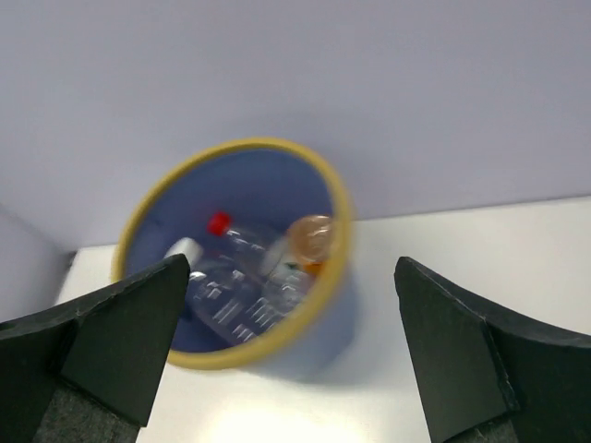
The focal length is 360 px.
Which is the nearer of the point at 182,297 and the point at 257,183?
the point at 182,297

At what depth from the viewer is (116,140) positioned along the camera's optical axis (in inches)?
19.72

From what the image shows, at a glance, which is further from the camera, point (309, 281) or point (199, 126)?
point (199, 126)

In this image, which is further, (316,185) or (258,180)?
(258,180)

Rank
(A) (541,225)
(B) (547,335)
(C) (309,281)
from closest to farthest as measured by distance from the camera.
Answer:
1. (B) (547,335)
2. (C) (309,281)
3. (A) (541,225)

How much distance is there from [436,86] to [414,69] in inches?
1.36

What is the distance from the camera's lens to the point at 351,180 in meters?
0.543

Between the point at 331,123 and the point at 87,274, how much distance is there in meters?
0.617

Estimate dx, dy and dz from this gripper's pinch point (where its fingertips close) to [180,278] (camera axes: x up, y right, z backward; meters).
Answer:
(-0.004, -0.043, 0.006)

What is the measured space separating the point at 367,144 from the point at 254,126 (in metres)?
0.148

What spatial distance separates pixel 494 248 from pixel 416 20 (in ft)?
1.187

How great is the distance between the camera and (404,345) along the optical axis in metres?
0.509

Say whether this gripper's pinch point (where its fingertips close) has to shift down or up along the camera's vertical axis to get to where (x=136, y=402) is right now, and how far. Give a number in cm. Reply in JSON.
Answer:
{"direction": "down", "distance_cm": 3.5}

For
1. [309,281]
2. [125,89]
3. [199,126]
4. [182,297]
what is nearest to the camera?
[182,297]

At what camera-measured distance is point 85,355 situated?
0.081m

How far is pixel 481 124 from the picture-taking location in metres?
0.433

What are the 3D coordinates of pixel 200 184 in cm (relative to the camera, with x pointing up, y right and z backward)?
(4.1, -12.3, -43.2)

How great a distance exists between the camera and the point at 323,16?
0.337 metres

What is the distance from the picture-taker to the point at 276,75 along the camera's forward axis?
15.55 inches

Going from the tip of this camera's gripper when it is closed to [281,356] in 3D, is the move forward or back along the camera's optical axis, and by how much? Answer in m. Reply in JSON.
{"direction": "forward", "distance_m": 0.177}

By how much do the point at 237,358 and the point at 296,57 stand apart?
11.65 inches

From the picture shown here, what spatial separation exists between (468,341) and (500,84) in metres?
0.389

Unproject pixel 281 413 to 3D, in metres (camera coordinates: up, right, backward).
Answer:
(-0.274, -0.032, -0.505)

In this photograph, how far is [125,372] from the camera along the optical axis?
99 millimetres

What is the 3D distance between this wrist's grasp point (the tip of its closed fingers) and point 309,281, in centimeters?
22.8

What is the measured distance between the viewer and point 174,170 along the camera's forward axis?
0.410 m

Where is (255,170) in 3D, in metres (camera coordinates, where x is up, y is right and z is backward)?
(0.057, -0.057, -0.428)
